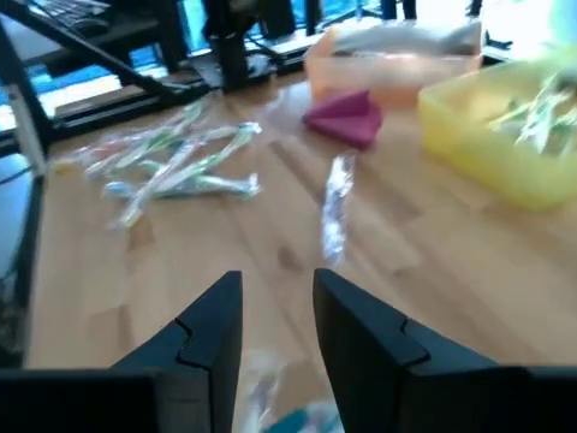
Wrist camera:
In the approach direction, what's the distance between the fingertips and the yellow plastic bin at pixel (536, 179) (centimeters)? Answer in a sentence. Along where the gripper points, the separation between its tips and the yellow plastic bin at pixel (536, 179) is 24.5 centimeters.
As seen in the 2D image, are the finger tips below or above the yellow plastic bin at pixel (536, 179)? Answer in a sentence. The finger tips appear below the yellow plastic bin at pixel (536, 179) in the 2D image.
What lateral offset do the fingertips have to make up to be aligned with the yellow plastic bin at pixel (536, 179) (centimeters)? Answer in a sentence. To line the gripper up with the yellow plastic bin at pixel (536, 179), it needs to move 25.4 centimeters right.
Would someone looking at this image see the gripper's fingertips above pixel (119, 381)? Yes.
